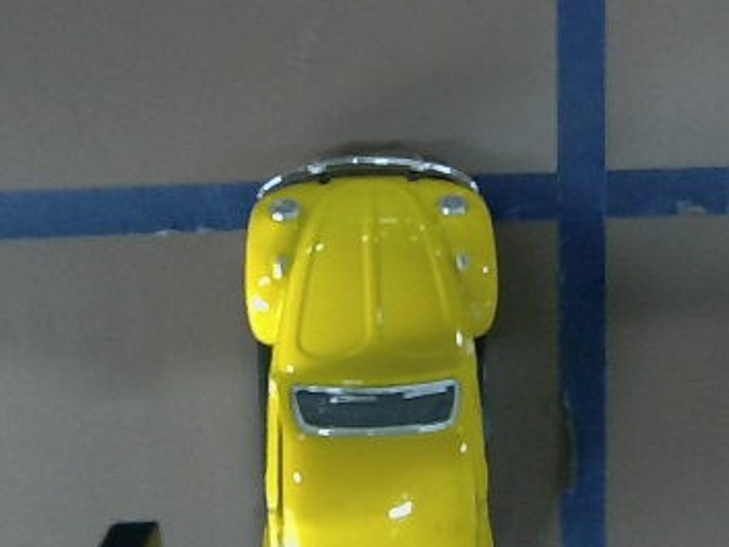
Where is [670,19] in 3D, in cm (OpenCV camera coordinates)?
(5.9, -4.9, 17.9)

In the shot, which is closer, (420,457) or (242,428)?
(420,457)

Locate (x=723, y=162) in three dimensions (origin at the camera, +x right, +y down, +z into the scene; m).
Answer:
(0.070, -0.022, 0.185)

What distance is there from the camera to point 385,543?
165 millimetres

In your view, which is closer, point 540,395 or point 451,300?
point 451,300

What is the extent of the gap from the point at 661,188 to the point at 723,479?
61 mm

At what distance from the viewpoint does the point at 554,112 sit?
0.588 feet

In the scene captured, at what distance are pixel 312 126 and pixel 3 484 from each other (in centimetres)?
9.3

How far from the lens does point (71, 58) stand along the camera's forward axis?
0.17m

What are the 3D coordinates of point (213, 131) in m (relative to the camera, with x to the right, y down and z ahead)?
(-0.028, -0.027, 0.178)

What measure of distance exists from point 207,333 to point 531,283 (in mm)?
65

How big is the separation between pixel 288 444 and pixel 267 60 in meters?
0.07

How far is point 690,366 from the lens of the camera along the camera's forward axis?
19.4 cm

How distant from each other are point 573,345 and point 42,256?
0.347 ft

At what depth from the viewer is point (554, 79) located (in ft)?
0.58

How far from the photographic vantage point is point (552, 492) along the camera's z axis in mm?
198

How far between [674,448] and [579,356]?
0.03 m

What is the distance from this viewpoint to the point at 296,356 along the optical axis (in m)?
0.17

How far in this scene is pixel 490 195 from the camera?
184 millimetres

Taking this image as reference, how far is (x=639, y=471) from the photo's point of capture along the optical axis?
7.74 inches
